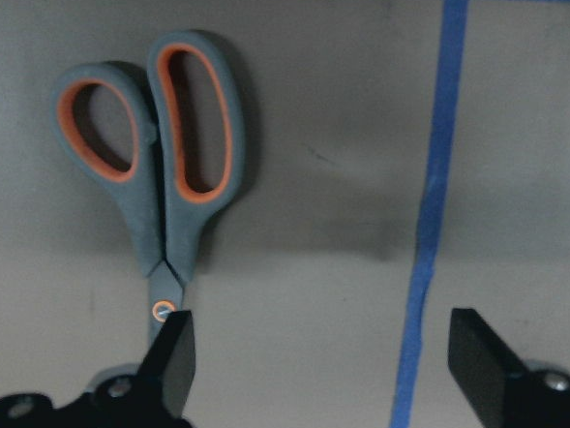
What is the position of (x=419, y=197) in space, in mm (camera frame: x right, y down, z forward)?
(64, -8, 214)

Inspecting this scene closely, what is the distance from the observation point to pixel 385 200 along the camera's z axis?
214mm

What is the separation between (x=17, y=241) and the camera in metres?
0.222

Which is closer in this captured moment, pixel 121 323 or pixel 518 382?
pixel 518 382

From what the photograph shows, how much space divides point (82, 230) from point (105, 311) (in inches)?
1.71

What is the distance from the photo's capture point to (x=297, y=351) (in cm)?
23.9

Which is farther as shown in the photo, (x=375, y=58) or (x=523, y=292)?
(x=523, y=292)

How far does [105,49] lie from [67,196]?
0.071m

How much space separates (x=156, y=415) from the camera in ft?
0.282

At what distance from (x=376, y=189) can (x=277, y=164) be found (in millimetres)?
48

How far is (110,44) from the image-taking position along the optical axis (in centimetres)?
19.5

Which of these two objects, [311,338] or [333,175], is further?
[311,338]

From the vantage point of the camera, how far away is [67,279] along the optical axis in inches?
8.94

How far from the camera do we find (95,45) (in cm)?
19.5

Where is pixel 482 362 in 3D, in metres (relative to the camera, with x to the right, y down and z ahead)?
(0.052, 0.040, 0.120)

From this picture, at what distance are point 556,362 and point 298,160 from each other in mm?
177

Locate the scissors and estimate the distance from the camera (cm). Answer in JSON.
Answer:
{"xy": [165, 200], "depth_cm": 20.7}

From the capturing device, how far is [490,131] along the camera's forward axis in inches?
8.07
